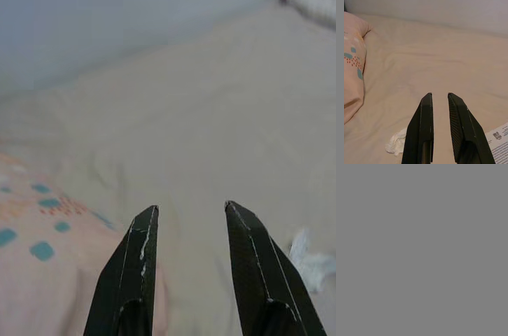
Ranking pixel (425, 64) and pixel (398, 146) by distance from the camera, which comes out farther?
pixel (425, 64)
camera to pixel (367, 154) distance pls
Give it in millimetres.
291 mm
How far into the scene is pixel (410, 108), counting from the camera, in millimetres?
385 mm
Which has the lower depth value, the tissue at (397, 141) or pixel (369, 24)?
the tissue at (397, 141)
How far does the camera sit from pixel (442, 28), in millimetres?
853 mm
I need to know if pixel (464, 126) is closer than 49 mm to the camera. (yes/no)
no
